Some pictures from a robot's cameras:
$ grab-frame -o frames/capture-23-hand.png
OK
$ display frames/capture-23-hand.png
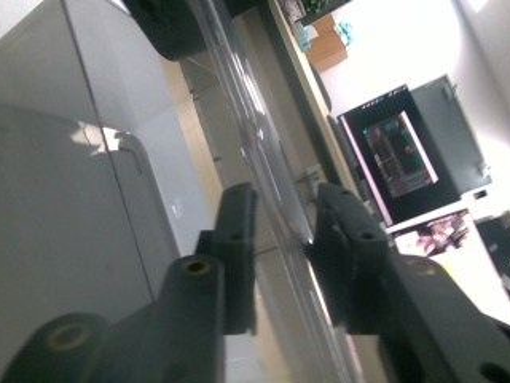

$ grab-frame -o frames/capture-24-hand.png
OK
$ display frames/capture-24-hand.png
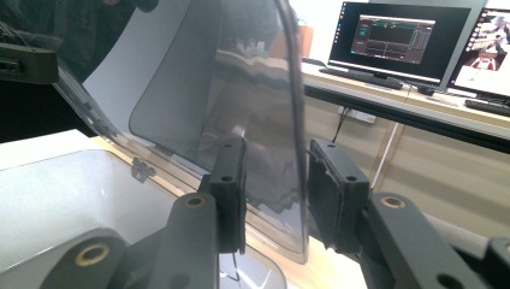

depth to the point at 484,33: 1.15 m
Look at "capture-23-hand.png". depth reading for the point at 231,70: 0.11 m
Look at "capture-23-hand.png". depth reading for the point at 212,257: 0.07 m
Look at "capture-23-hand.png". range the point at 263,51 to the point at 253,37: 0.08 m
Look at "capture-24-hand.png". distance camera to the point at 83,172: 0.26 m
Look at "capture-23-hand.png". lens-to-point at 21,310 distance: 0.17 m
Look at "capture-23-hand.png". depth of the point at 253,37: 1.51 m
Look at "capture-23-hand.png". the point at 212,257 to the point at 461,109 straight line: 4.28 m
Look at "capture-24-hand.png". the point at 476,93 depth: 1.21 m
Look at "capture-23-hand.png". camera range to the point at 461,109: 3.64 m
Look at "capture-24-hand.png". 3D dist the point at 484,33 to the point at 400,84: 0.37 m
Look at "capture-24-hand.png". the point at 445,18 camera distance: 1.22 m
